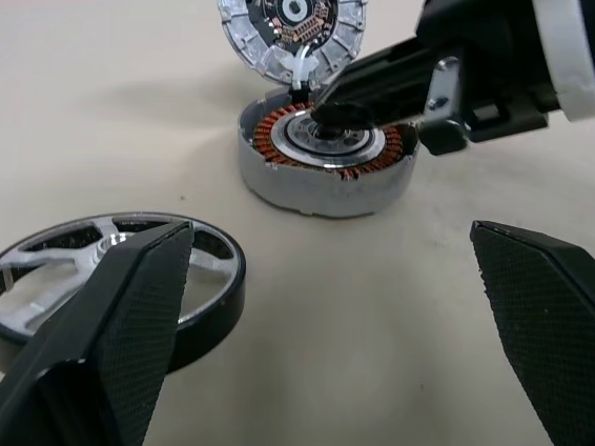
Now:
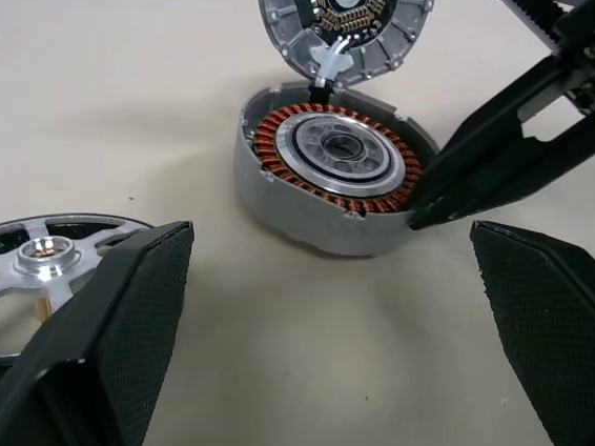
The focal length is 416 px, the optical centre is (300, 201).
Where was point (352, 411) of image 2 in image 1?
[349, 297]
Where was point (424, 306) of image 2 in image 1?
[391, 219]
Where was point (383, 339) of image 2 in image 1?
[362, 246]
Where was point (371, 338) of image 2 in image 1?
[353, 246]
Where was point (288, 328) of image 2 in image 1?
[285, 250]
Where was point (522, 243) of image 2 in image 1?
on the gripper
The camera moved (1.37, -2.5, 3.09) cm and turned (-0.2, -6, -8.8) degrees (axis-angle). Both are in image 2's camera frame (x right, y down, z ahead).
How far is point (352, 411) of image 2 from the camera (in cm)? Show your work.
In image 1: (349, 297)
Lens distortion: small
Corrected for the turn = (349, 297) rotated by (0.2, 6, 8.8) degrees = (378, 307)
Disparity in y = 307 − 411 = -104 px
Pixels from centre = 307 − 201 = 106 px
Depth = (focal length × move down − pixels from centre × move ahead) / disparity = (416 × (-2.5) − 106 × 3.09) / (-104) = (-1040 − 327.54) / (-104) = -1367.54 / (-104) = 13.1 cm
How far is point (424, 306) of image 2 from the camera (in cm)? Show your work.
In image 1: (391, 219)
Lens distortion: small
Corrected for the turn = (391, 219) rotated by (0.2, 6, 8.8) degrees = (434, 236)
Disparity in y = 236 − 306 = -70 px
Pixels from centre = 236 − 201 = 35 px
Depth = (focal length × move down − pixels from centre × move ahead) / disparity = (416 × (-2.5) − 35 × 3.09) / (-70) = (-1040 − 108.15) / (-70) = -1148.15 / (-70) = 16.4 cm
